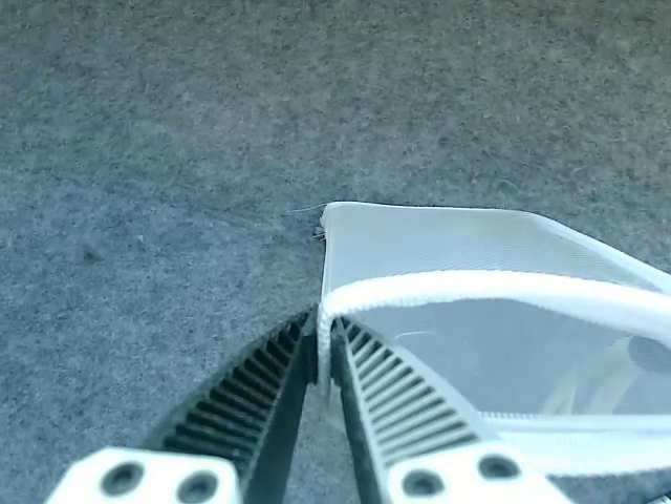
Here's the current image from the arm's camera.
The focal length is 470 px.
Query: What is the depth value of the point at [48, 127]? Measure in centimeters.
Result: 31.0 cm
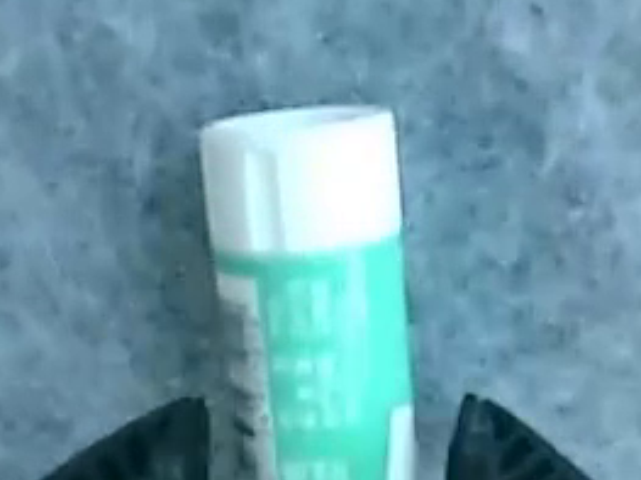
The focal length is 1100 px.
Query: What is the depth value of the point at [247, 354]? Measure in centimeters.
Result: 11.4 cm
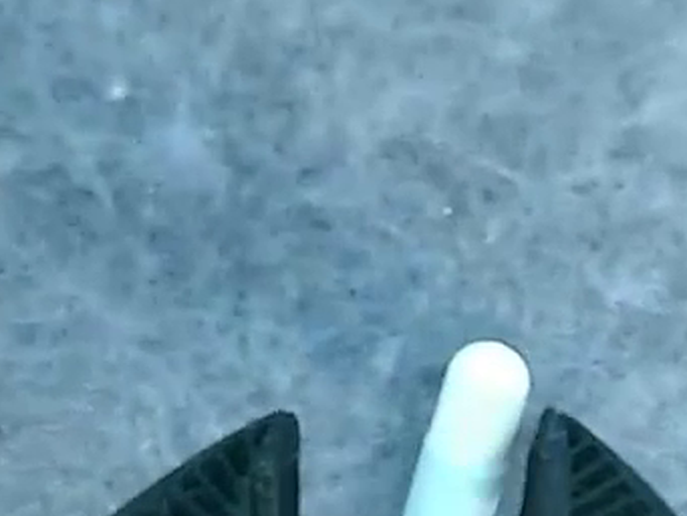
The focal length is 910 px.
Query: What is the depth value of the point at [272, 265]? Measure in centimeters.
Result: 12.3 cm
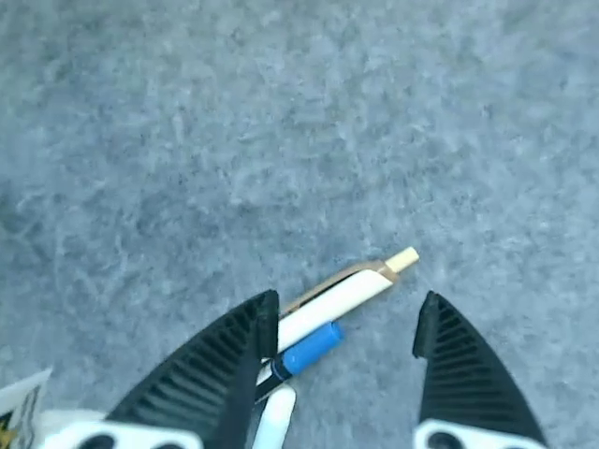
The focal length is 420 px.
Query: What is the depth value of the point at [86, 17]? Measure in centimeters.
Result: 16.2 cm
